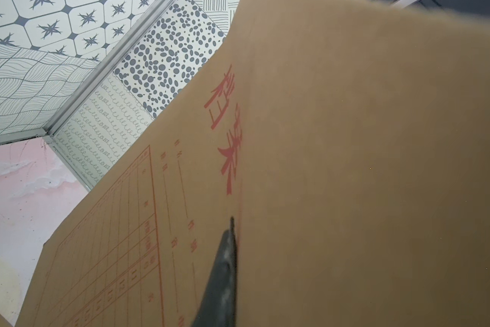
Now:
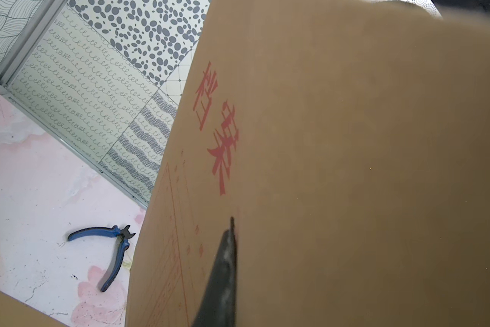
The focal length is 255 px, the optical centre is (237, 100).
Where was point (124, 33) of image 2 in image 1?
[155, 98]
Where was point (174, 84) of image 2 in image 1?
hidden
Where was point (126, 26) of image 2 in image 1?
[157, 92]
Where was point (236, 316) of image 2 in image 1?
on the gripper
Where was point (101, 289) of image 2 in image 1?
out of view
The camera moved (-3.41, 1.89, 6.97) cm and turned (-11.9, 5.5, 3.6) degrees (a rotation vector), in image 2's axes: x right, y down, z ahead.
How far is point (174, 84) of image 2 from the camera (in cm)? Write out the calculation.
In image 1: hidden, so can't triangulate
Depth ≈ 73.3 cm
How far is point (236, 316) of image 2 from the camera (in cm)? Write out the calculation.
In image 1: it moves with the camera, so can't triangulate
Depth ≈ 6.3 cm
